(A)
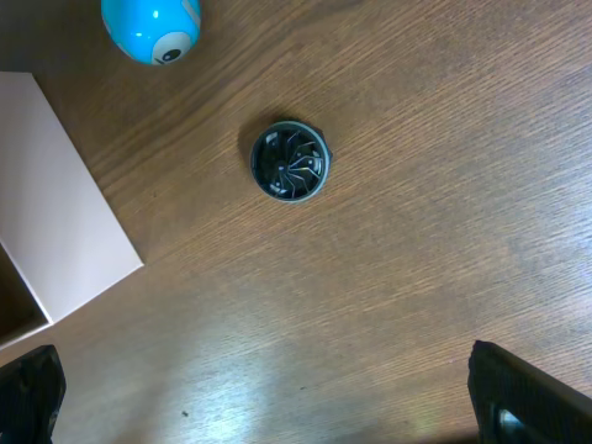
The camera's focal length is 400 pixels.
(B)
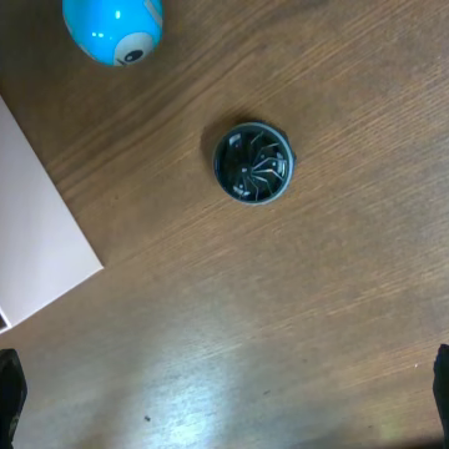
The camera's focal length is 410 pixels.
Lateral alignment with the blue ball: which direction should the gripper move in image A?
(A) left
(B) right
A
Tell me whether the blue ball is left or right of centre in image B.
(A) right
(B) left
B
